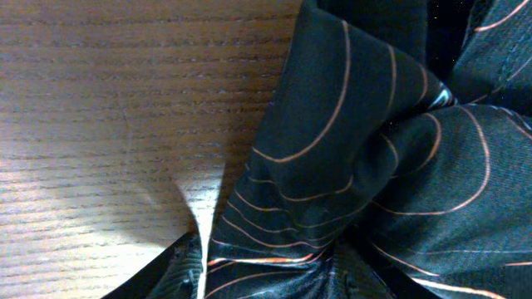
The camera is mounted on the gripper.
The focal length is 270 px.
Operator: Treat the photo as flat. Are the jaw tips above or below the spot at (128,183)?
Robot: Below
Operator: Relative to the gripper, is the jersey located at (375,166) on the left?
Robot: No
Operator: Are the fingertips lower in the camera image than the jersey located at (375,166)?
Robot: Yes
